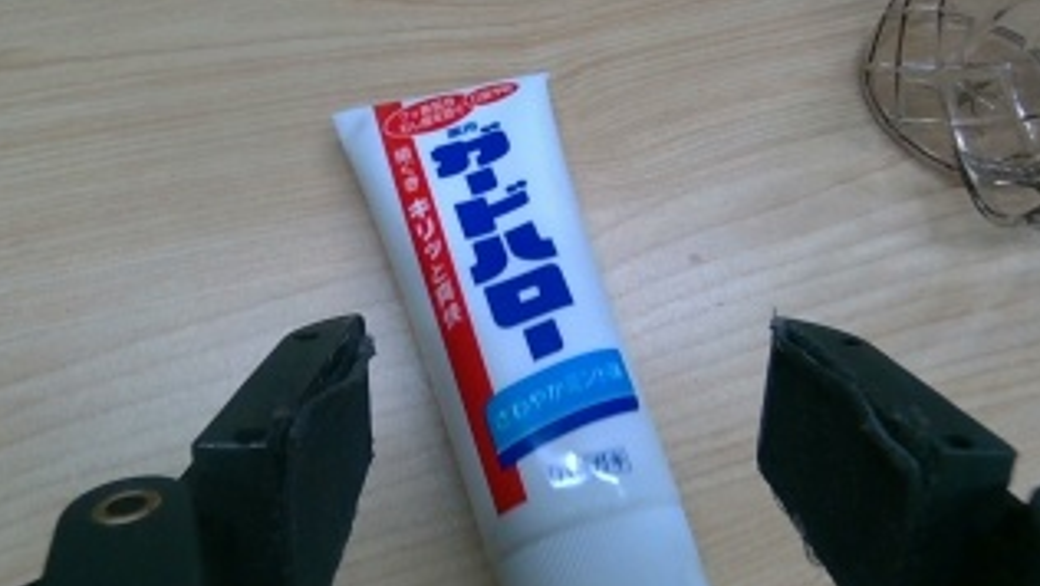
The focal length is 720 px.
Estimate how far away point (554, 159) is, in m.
0.177
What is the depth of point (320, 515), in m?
0.081
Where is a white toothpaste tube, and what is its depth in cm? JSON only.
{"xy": [455, 153], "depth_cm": 17.7}
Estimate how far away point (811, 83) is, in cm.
22.0
